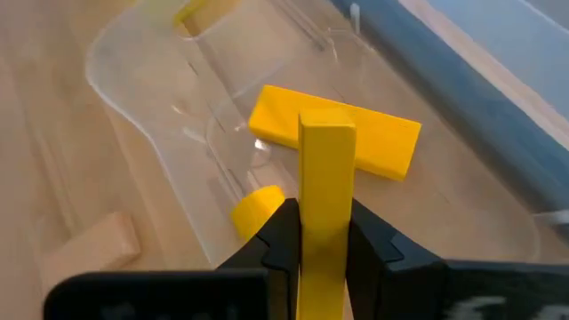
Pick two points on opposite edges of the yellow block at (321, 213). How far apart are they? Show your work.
Real size ≈ 1.4 cm
Edges: (300, 213), (350, 213)
Size in the image = 350 - 300 = 50 px
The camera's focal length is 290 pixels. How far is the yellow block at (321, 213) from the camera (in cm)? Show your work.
Distance = focal length · real size / size in the image = 290 · 1.4 / 50 = 8.1 cm
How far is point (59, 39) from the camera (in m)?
0.263
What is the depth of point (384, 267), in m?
0.058
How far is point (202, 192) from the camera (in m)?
0.187
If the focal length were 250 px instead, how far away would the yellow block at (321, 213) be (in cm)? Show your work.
Distance = focal length · real size / size in the image = 250 · 1.4 / 50 = 7.0 cm
